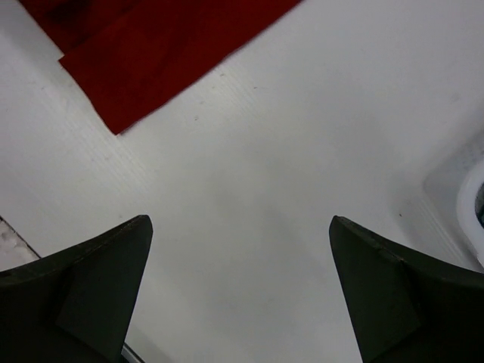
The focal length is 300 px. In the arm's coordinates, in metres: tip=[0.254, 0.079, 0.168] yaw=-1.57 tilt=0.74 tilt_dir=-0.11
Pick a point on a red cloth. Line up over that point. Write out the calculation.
Red cloth: at (134, 52)
Spot straight below the gripper: (225, 181)
Gap right in the image: about -0.087 m
Gap up in the image: about 0.127 m
Image right, in the arm's axes = (cos(yaw), sin(yaw)) = (cos(-1.57), sin(-1.57)) = (0.001, -1.000)
Image up, in the arm's axes = (-sin(yaw), cos(yaw)) = (1.000, 0.001)
Move = gap right * image right + gap up * image up = -0.087 * (0.001, -1.000) + 0.127 * (1.000, 0.001) = (0.127, 0.087) m
Goal = tip + move = (0.254, 0.079) + (0.127, 0.087) = (0.381, 0.166) m
Length of the move = sqrt(0.127^2 + 0.087^2) = 0.154 m
Already lined up (within 0.02 m)? 0.154 >= 0.02, so no
